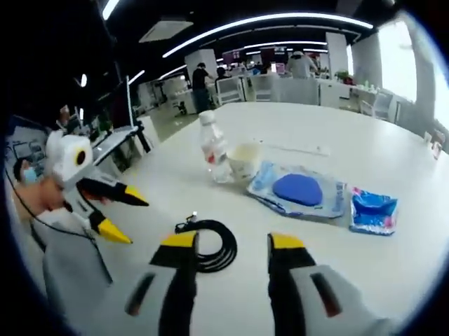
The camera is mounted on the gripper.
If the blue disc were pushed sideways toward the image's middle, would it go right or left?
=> left
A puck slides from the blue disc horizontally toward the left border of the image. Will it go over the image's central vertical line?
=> yes
